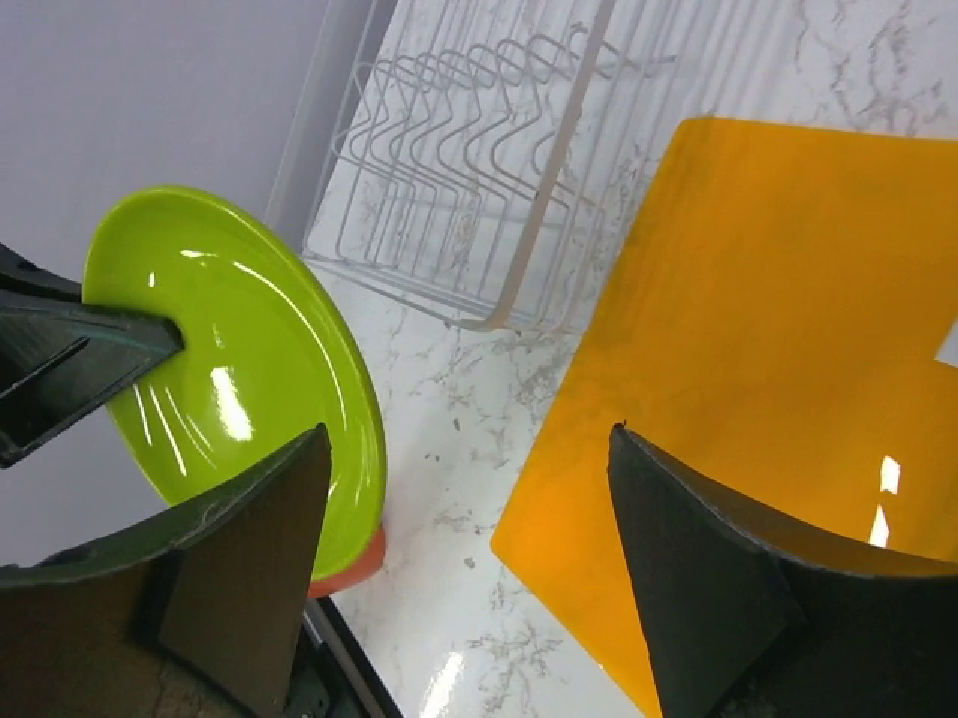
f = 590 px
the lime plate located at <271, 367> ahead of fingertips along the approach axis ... 0.06 m
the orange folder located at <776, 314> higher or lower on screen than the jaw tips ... higher
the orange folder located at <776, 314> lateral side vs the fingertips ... right
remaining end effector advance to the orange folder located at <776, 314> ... 0.13 m
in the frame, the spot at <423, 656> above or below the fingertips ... below
